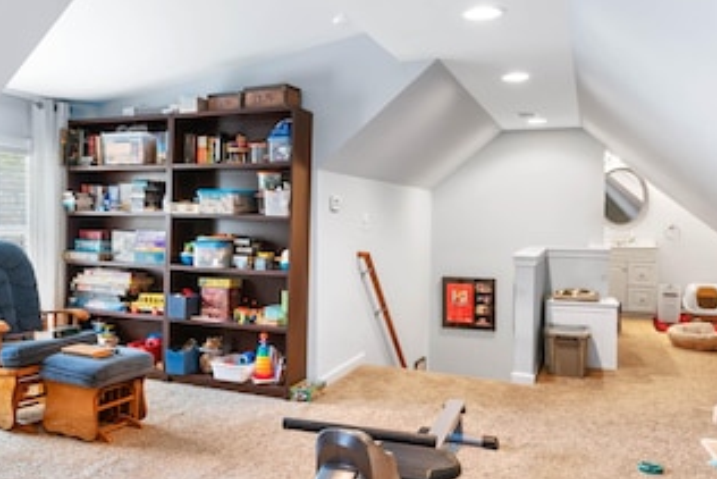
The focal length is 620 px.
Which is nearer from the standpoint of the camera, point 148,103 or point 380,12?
point 380,12

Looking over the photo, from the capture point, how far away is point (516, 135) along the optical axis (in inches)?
292

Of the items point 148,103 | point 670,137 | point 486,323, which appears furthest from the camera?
point 486,323

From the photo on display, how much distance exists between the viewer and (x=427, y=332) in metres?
7.56

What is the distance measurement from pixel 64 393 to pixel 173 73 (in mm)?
2555

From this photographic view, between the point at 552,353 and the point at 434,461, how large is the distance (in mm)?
3579

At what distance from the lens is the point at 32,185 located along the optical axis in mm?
4844

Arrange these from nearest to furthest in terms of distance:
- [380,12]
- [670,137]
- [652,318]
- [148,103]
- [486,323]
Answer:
[380,12], [670,137], [148,103], [486,323], [652,318]

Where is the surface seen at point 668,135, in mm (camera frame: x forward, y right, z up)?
(4234, 1915, 666)

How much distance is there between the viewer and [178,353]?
4609 millimetres

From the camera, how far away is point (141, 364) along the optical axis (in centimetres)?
359

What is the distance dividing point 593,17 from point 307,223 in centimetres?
235

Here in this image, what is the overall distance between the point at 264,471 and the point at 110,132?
3182 mm

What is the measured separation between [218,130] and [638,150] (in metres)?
3.74

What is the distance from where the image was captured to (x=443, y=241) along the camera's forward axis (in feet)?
25.0

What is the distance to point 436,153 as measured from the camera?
6324 millimetres

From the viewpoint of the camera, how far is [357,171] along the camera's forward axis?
17.3ft

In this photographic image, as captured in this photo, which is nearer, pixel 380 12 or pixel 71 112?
pixel 380 12

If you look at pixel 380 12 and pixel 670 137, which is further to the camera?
pixel 670 137

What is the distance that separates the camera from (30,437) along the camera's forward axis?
3393mm

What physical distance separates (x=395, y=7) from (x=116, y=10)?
62.8 inches

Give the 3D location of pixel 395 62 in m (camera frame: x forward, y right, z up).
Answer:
(4.42, 0.23, 1.25)

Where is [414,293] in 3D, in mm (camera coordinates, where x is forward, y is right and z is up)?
(7081, 563, -599)
